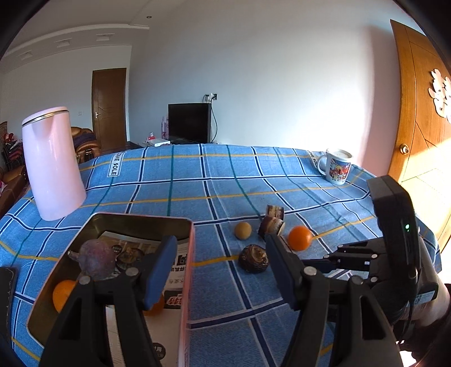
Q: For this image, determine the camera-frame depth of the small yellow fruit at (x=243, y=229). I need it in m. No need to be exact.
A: 0.24 meters
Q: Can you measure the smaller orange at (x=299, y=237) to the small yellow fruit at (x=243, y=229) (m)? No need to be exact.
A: 0.08 meters
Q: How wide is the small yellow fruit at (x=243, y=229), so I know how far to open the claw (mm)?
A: 25 millimeters
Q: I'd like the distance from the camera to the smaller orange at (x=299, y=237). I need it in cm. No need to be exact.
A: 21 centimeters
